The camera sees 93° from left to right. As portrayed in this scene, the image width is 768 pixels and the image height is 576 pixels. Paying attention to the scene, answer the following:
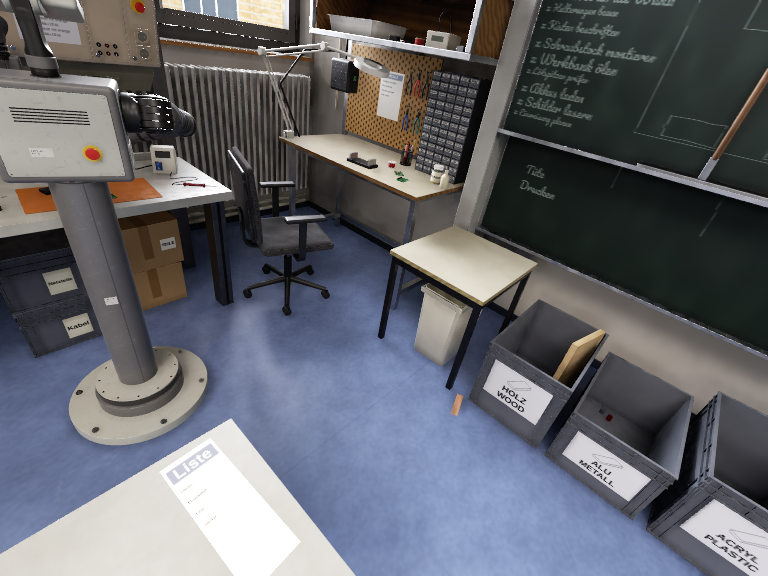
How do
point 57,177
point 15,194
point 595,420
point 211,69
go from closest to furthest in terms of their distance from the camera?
point 57,177 < point 15,194 < point 595,420 < point 211,69

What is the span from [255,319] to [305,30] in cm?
250.7

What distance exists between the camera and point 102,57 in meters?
1.578

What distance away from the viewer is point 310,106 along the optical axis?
333.0 cm

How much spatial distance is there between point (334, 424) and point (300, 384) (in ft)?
0.975

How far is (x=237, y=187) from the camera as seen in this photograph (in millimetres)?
2036

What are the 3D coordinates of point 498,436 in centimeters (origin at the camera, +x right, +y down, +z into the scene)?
(56.8, 73.7, 180.2)

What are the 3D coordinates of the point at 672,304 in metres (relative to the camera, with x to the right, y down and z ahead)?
(1.471, 0.084, 1.851)

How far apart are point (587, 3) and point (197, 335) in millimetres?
2532

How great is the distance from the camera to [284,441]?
161.2 centimetres

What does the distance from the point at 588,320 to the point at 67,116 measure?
260.7cm

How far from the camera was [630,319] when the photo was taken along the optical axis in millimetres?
2123

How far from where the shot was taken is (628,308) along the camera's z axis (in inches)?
83.13

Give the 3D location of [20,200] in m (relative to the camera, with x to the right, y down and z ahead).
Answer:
(-1.465, -0.353, 1.463)

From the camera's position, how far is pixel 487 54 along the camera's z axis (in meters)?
1.830

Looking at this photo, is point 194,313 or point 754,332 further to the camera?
point 194,313

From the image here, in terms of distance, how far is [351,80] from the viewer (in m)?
2.545

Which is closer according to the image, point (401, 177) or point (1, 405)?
point (1, 405)

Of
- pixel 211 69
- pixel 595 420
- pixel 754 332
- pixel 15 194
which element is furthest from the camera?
pixel 211 69

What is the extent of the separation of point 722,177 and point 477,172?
110.0cm

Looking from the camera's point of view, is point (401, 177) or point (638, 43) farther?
point (401, 177)

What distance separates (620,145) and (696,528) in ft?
5.289

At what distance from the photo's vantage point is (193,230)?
10.029ft
